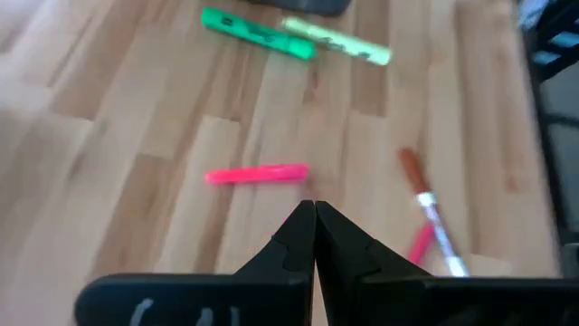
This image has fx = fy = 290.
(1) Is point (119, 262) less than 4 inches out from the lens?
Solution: No.
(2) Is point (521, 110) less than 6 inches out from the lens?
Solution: No.
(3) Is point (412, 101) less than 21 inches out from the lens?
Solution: Yes.
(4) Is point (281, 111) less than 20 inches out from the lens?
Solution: Yes.
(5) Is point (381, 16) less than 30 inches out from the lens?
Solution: Yes.
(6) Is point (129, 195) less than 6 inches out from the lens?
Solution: No.
